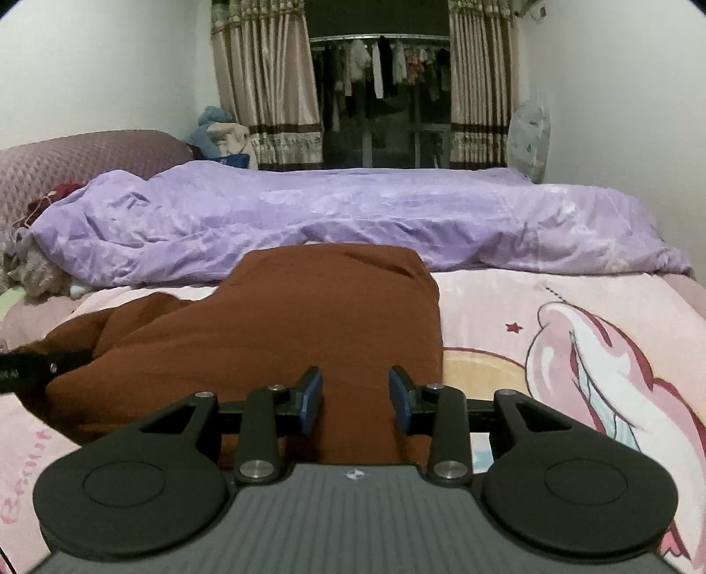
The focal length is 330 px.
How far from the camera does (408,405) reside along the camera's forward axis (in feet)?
0.318

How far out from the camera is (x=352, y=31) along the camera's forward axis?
2.317m

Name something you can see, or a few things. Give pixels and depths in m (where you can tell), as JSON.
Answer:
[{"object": "hanging laundry", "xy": [378, 67], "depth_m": 2.437}, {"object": "pink bed sheet", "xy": [507, 309], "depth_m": 0.460}, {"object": "curtains", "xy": [264, 88], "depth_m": 2.051}, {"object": "purple duvet", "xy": [353, 212]}, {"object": "brown garment", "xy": [309, 317]}]

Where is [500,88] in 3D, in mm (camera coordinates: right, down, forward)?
(1099, -1613, 2016)

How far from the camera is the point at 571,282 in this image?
1.693 ft

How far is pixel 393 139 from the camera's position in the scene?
3309mm

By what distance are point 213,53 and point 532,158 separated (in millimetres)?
2749

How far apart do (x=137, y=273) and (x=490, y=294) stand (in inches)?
27.42

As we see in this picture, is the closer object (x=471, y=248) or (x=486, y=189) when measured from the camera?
(x=471, y=248)

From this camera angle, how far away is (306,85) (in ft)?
6.782

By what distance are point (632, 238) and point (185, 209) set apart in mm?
1212

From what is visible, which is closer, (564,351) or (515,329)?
(564,351)

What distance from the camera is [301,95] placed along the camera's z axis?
2.084 m

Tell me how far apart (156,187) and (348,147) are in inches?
104.33

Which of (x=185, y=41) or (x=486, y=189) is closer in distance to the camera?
(x=486, y=189)

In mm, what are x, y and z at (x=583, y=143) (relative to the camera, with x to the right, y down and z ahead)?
(1378, -935, 1505)

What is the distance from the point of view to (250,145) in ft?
7.063

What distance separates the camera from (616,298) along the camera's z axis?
0.458 metres
